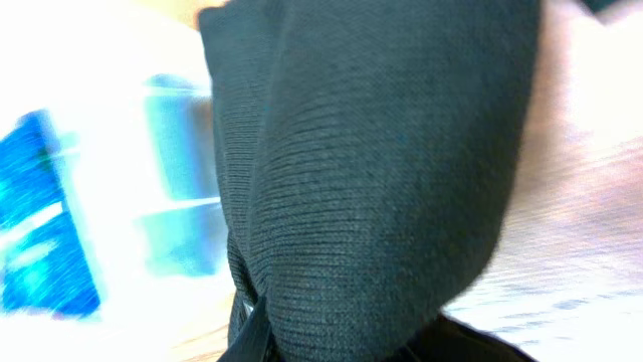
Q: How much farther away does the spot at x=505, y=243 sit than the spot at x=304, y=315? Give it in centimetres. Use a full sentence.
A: Along the optical axis, the spot at x=505, y=243 lies beyond the spot at x=304, y=315 by 12.1 centimeters.
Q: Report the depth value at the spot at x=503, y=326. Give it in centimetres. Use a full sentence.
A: Measured from the camera, the spot at x=503, y=326 is 19.6 centimeters away.
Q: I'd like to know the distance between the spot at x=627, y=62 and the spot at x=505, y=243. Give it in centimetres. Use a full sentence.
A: The distance from the spot at x=627, y=62 to the spot at x=505, y=243 is 10.4 centimeters.
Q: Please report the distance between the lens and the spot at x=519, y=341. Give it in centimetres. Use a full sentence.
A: The z-distance from the camera to the spot at x=519, y=341 is 19.2 centimeters.
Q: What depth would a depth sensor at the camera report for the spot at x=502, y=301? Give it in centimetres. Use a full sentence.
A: The distance from the camera to the spot at x=502, y=301 is 19.4 centimeters.
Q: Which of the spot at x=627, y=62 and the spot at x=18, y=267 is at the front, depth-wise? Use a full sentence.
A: In the comparison between the spot at x=627, y=62 and the spot at x=18, y=267, the closer to the camera is the spot at x=627, y=62.
